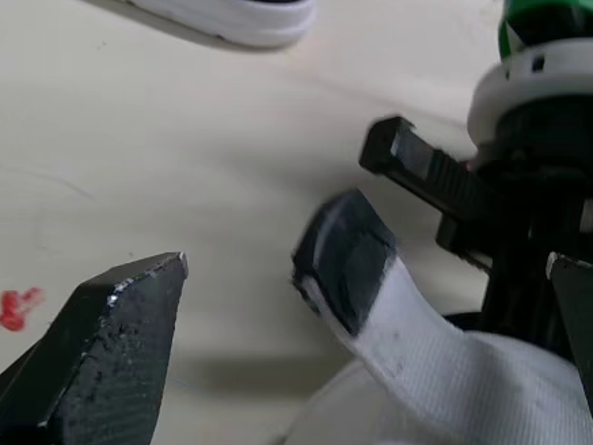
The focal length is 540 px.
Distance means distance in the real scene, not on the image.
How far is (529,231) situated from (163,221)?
0.369 feet

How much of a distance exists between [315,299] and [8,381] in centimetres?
4.1

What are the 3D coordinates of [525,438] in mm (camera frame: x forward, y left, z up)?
(90, -40, -38)

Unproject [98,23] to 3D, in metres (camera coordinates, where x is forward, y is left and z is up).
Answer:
(0.233, 0.085, 0.085)

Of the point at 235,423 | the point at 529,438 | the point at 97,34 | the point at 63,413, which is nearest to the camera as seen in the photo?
the point at 63,413

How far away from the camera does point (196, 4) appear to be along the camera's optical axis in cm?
23.7

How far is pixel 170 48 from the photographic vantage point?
23.8 centimetres

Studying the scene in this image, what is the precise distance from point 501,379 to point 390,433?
0.076ft

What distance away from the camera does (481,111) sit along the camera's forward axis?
0.16 m

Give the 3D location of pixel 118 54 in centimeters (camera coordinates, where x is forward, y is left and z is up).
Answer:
(22.5, 7.4, 7.0)

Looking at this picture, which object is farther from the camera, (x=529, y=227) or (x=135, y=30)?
(x=135, y=30)

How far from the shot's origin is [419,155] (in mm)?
125

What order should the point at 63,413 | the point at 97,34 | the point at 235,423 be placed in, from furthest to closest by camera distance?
the point at 97,34
the point at 235,423
the point at 63,413

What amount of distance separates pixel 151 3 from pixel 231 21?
3.6 centimetres

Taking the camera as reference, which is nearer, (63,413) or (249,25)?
(63,413)

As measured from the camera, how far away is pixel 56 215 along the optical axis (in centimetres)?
16.7

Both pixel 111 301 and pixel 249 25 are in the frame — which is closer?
pixel 111 301

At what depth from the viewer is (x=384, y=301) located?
89 mm

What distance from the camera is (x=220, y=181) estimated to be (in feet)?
0.64

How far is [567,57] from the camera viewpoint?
131 mm

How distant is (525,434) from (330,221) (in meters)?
0.05

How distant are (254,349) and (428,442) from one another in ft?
0.24

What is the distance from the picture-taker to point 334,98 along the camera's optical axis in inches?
9.93
